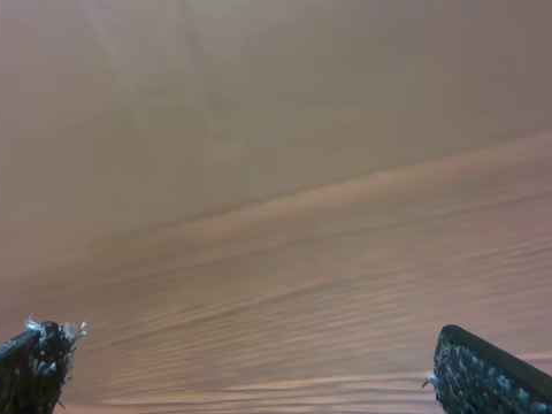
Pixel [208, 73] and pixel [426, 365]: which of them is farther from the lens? Pixel [208, 73].
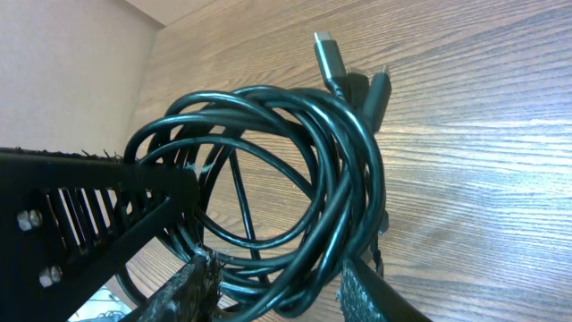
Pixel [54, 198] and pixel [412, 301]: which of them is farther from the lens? Pixel [412, 301].
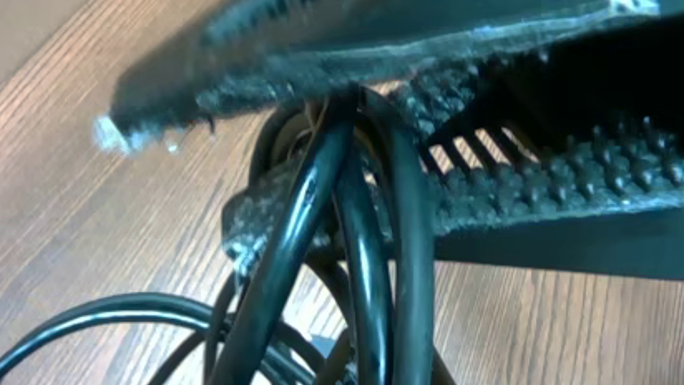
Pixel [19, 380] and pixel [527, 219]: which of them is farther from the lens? Pixel [19, 380].
